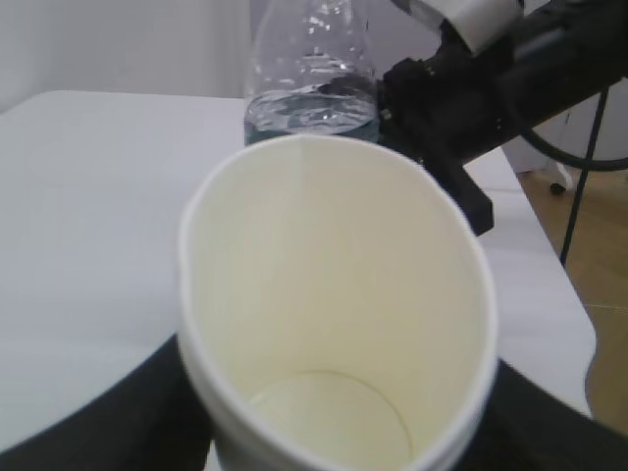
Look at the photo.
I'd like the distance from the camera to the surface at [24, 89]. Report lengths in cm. 62.6 centimetres
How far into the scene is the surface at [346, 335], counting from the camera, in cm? 14.3 centimetres
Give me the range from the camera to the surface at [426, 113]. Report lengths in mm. 255 millimetres
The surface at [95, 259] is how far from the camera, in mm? 333 millimetres
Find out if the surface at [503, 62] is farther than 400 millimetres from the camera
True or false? false
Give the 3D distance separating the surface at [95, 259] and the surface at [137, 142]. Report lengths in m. 0.197 metres
